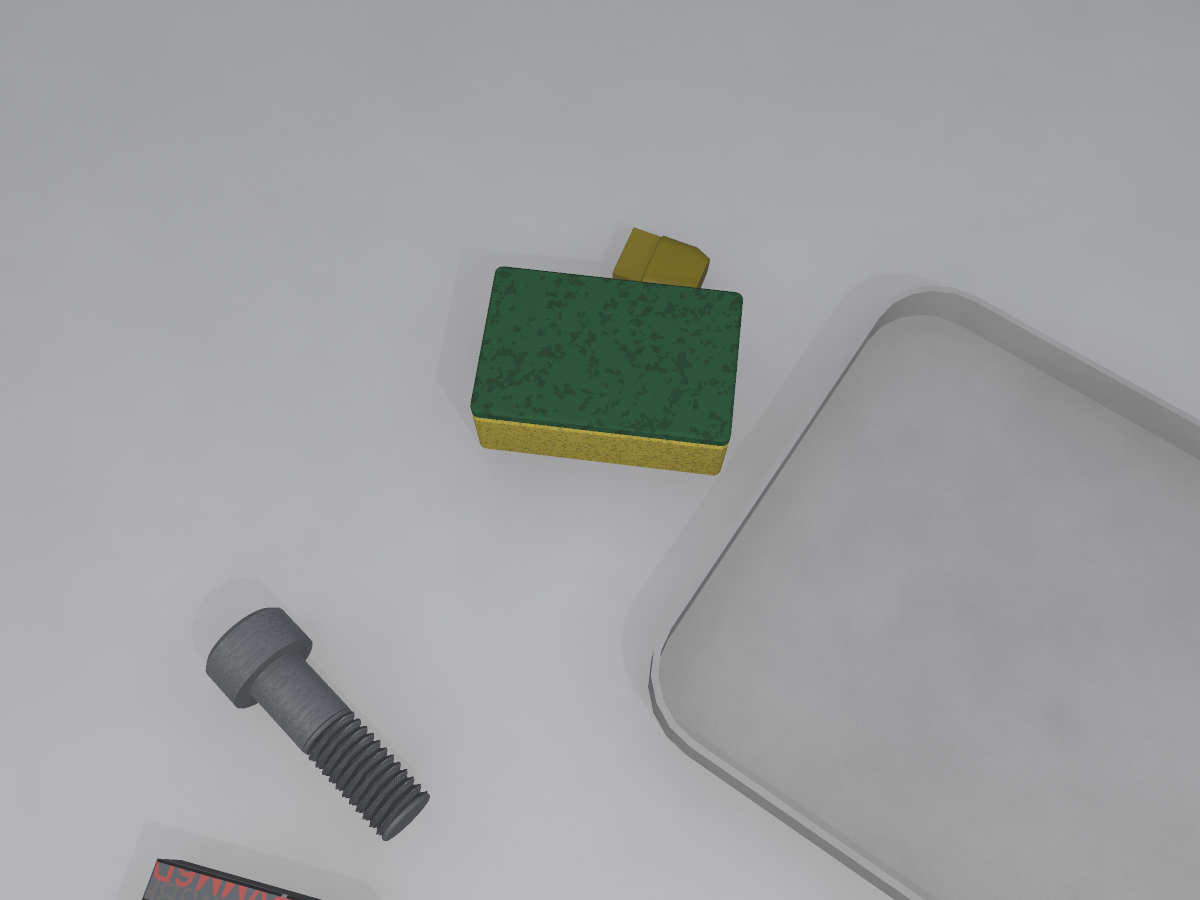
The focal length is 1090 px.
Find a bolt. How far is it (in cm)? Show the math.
Position in the image: (313, 716)
Edge pixels: (231, 627), (410, 821)
Apparent size = sqrt((410 - 231)^2 + (821 - 627)^2) = 264 px
Real size ≈ 8.3 cm
Distance from the camera = focal length * real size / apparent size = 1090 * 8.3 / 264 = 34.3 cm
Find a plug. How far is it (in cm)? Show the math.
Position in the image: (661, 261)
Edge pixels: (622, 252), (705, 276)
Apparent size = sqrt((705 - 622)^2 + (276 - 252)^2) = 86 px
Real size ≈ 3.3 cm
Distance from the camera = focal length * real size / apparent size = 1090 * 3.3 / 86 = 41.8 cm
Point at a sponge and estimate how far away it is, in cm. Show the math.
Position in the image: (608, 370)
Edge pixels: (479, 356), (735, 384)
Apparent size = sqrt((735 - 479)^2 + (384 - 356)^2) = 258 px
Real size ≈ 8.8 cm
Distance from the camera = focal length * real size / apparent size = 1090 * 8.8 / 258 = 37.2 cm
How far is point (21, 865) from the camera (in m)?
0.351
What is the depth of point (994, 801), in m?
0.356
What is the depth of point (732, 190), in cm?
44.6
